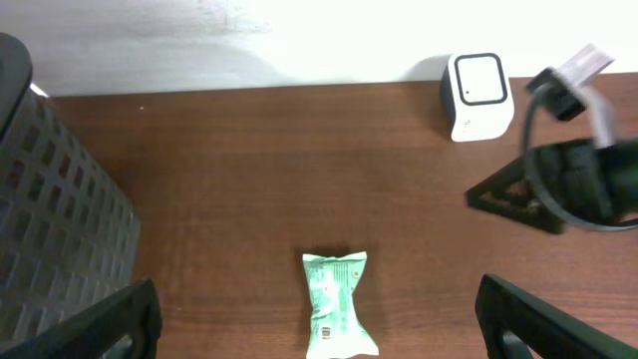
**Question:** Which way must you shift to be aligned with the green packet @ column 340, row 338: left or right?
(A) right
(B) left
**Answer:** A

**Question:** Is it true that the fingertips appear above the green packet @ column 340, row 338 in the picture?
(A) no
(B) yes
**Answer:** B

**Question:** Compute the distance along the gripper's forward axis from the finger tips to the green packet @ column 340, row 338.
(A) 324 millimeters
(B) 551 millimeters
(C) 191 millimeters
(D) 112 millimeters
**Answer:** C

